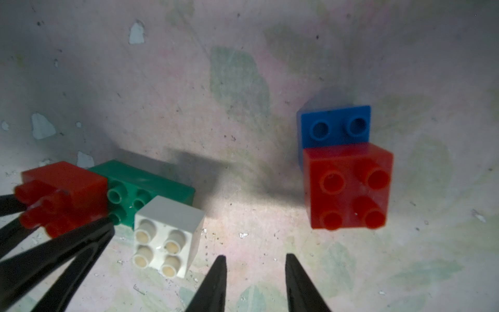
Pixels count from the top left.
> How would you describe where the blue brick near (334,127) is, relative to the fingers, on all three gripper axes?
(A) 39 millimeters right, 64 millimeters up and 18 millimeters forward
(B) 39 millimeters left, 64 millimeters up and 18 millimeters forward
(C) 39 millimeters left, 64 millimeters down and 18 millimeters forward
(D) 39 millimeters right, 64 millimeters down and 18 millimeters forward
(A) 39 millimeters right, 64 millimeters up and 18 millimeters forward
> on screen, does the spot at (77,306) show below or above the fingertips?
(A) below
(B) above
(A) below
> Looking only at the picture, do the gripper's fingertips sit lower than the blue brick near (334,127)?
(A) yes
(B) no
(A) yes
